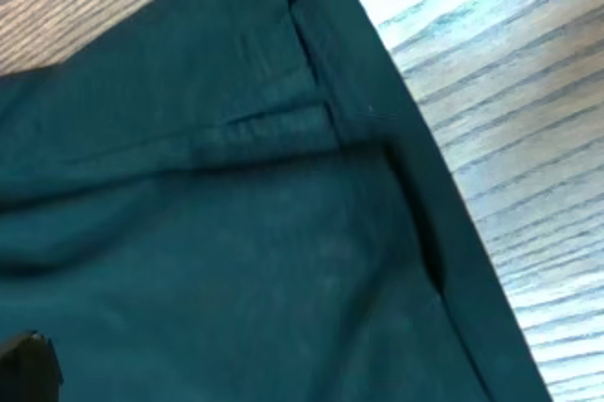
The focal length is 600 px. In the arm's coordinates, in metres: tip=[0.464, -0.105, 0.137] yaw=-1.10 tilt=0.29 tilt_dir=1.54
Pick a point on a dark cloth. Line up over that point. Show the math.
Dark cloth: at (175, 201)
Where the gripper would land: (431, 136)
Gap right in the picture ≈ -0.109 m
Gap up in the picture ≈ -0.036 m
Picture right, in the arm's axes = (cos(yaw), sin(yaw)) = (cos(-1.10), sin(-1.10)) = (0.454, -0.891)
Picture up, in the arm's axes = (-sin(yaw), cos(yaw)) = (0.891, 0.454)
Move = gap right * picture right + gap up * picture up = -0.109 * (0.454, -0.891) + (-0.036) * (0.891, 0.454) = (-0.082, 0.081) m
New position = tip + move = (0.464, -0.105) + (-0.082, 0.081) = (0.382, -0.024) m
Length of the move = sqrt((-0.082)^2 + 0.081^2) = 0.115 m
Lined up before the move (within 0.02 m)? 0.115 >= 0.02, so no
